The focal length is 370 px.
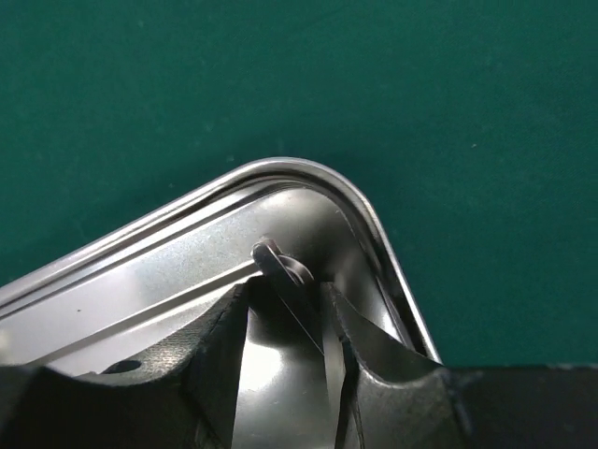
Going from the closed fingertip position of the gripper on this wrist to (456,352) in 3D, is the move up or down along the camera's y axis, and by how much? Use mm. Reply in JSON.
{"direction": "down", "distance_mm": 24}

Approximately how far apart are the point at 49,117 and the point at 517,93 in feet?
0.582

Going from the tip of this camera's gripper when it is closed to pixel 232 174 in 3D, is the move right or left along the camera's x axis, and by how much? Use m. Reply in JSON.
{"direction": "left", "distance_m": 0.020}

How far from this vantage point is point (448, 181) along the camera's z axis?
131 mm

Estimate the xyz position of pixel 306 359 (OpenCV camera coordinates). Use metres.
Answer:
(0.001, 0.053, 0.147)

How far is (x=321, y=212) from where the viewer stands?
138 mm

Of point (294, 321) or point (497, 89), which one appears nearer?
point (497, 89)

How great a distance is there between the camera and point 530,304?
0.442 feet

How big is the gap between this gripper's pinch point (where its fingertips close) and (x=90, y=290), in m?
0.082

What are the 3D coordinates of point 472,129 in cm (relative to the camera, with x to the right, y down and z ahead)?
(5.9, -3.4, 12.7)

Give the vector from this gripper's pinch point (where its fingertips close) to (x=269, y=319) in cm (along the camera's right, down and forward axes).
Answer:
(-0.6, 1.3, -0.1)

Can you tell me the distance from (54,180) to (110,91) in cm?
4.5

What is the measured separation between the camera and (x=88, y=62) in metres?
0.139

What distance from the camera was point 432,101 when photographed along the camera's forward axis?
0.128 meters

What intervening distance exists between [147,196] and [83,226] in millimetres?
32

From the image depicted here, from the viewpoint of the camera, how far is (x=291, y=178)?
0.137 meters

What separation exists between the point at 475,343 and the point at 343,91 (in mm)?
107

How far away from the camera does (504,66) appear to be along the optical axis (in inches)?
4.85

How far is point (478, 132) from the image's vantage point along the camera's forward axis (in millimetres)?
127

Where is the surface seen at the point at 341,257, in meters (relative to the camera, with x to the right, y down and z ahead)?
(0.014, 0.011, 0.139)

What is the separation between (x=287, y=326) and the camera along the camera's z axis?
0.147 m

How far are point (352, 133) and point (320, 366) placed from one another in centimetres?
9.2

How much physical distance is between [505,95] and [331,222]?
0.075 m
